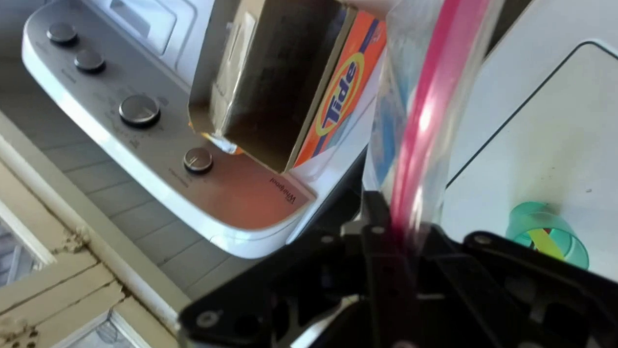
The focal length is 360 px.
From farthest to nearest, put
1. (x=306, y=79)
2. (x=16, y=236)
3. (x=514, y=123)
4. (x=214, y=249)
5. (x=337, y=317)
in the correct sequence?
1. (x=214, y=249)
2. (x=16, y=236)
3. (x=306, y=79)
4. (x=514, y=123)
5. (x=337, y=317)

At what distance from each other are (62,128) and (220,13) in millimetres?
694

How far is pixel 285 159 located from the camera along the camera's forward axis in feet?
1.74

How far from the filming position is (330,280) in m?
0.12

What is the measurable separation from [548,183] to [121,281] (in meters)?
0.81

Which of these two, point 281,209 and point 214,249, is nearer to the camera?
point 281,209

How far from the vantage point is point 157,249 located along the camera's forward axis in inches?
33.08

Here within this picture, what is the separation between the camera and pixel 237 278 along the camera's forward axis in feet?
0.33

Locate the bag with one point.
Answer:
[432,106]

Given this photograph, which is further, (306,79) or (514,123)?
(306,79)

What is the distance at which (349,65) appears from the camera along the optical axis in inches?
18.58

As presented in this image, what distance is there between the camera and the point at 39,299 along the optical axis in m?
0.65

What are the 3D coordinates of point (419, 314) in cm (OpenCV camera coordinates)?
(2.4, 3.1, 7.8)

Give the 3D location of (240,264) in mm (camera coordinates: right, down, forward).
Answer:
(-177, 235, 935)

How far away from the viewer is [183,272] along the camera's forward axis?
83.3 cm

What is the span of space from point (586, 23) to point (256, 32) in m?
0.44

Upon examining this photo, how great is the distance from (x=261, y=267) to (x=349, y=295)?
1.56 inches

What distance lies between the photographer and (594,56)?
48.3 cm
